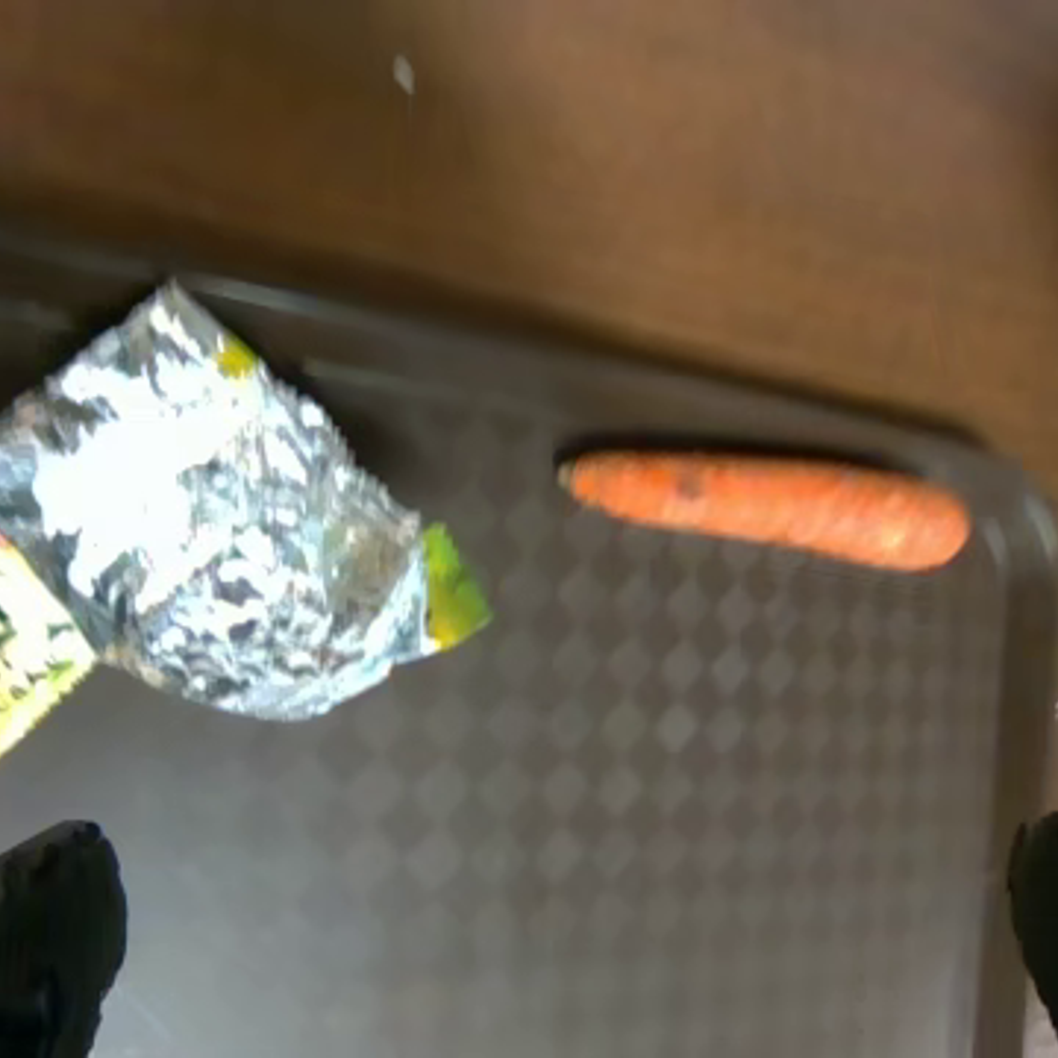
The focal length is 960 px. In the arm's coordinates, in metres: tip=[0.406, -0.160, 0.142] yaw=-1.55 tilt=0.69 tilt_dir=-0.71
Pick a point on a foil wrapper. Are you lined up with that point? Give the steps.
Foil wrapper: at (177, 495)
Where the gripper would land if lowered straight down: (272, 707)
Gap right in the picture ~ -0.021 m
Gap up in the picture ~ 0.043 m
Picture right, in the arm's axes = (cos(yaw), sin(yaw)) = (cos(-1.55), sin(-1.55)) = (0.021, -1.000)
Picture up, in the arm's axes = (-sin(yaw), cos(yaw)) = (1.000, 0.021)
Move = gap right * picture right + gap up * picture up = -0.021 * (0.021, -1.000) + 0.043 * (1.000, 0.021) = (0.043, 0.022) m
New position = tip + move = (0.406, -0.160) + (0.043, 0.022) = (0.449, -0.138) m
Length of the move = sqrt(0.043**2 + 0.022**2) = 0.048 m
Lined up (within 0.02 m)? 0.048 >= 0.02, so no
